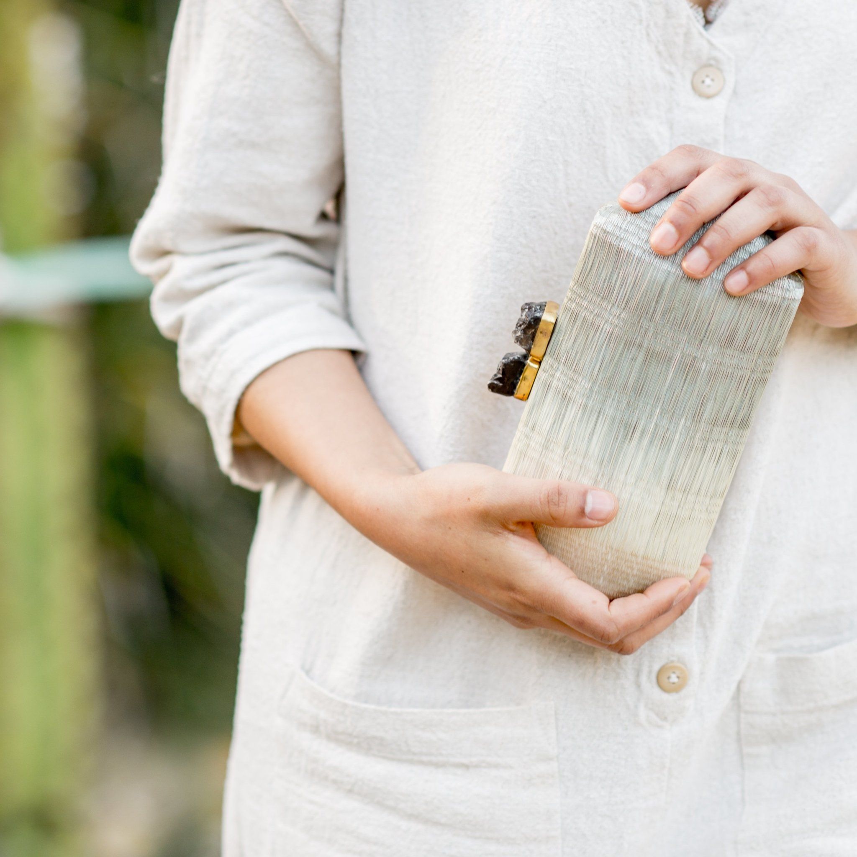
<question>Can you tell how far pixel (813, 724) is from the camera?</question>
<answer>0.779 m</answer>
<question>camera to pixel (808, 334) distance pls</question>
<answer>0.769 m</answer>
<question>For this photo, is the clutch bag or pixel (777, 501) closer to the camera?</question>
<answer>The clutch bag</answer>
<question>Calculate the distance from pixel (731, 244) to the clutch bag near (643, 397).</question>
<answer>0.082 m</answer>
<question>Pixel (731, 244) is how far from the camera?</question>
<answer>0.654 m</answer>
